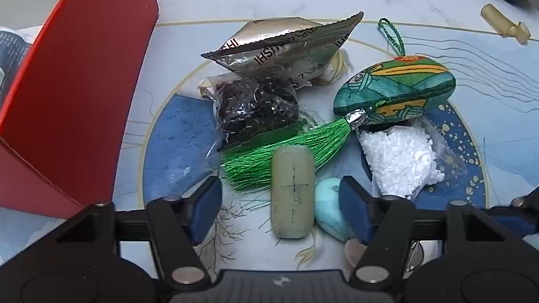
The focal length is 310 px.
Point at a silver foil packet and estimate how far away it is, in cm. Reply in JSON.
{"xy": [284, 40], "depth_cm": 17.8}
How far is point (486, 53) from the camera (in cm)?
28.9
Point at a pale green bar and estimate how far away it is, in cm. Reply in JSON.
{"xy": [292, 191], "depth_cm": 15.8}
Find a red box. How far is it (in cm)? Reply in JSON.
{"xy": [70, 97], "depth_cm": 13.2}
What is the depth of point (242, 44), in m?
0.19
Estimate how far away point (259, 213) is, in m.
0.18
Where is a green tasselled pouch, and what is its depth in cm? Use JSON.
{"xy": [395, 89], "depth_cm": 18.2}
